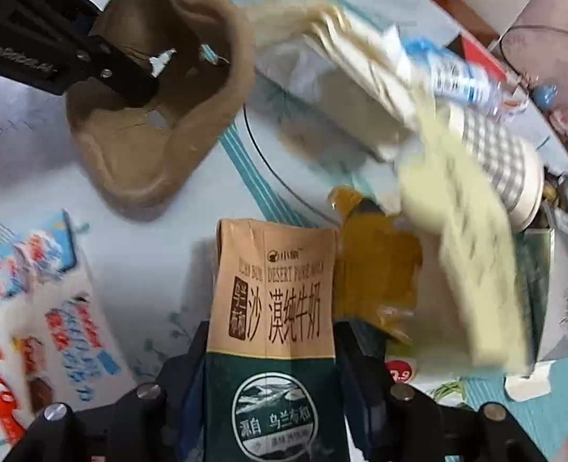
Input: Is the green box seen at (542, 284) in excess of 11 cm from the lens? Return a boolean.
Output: True
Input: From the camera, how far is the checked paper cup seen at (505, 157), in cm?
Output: About 18.2 cm
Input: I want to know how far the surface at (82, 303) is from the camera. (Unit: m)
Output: About 0.138 m
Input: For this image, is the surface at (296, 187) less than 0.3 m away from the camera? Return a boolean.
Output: True
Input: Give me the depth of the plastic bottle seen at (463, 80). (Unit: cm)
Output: About 20.4 cm
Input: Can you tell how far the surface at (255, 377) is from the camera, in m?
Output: About 0.095 m
